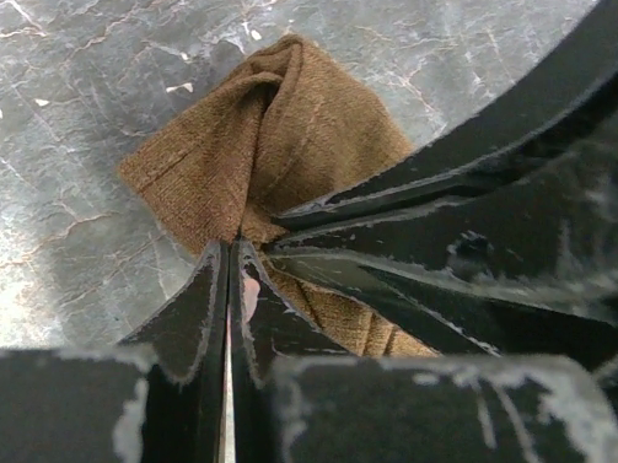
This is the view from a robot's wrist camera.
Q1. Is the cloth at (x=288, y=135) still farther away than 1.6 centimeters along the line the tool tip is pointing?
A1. yes

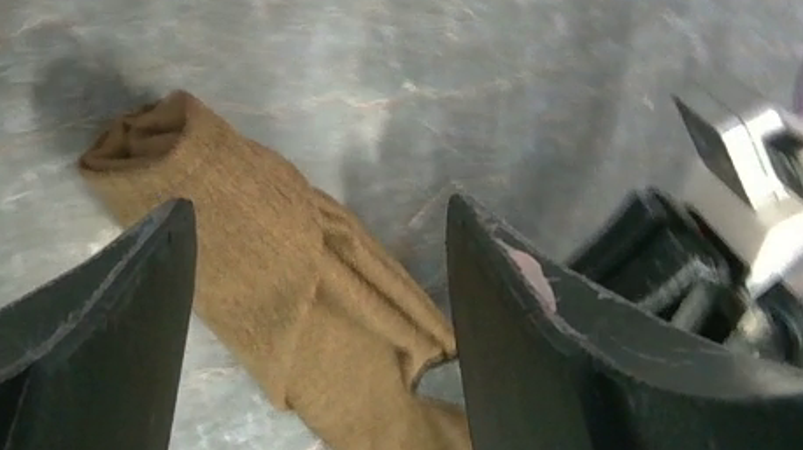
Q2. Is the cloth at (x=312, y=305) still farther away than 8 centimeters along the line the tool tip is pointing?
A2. no

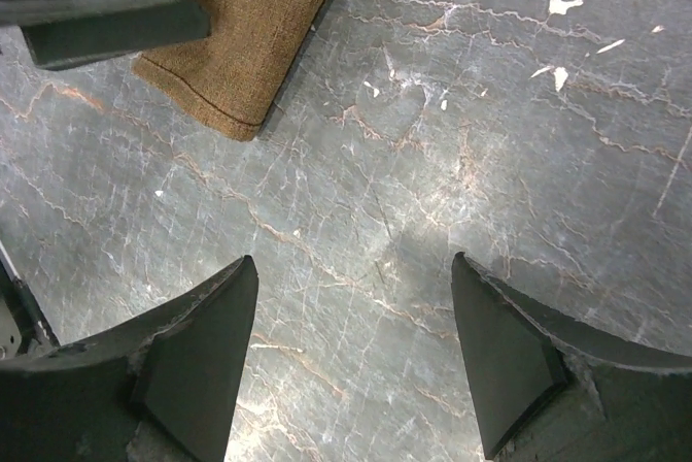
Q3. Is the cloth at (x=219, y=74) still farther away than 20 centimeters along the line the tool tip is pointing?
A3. no

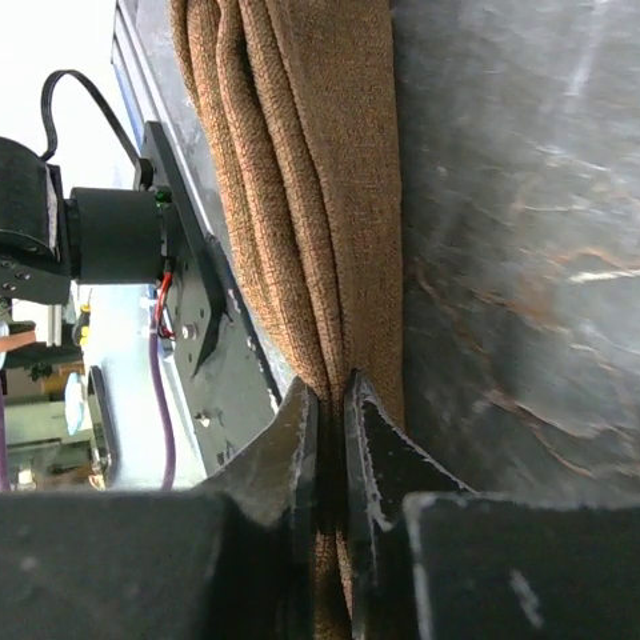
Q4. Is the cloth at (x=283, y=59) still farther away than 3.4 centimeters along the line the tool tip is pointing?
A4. yes

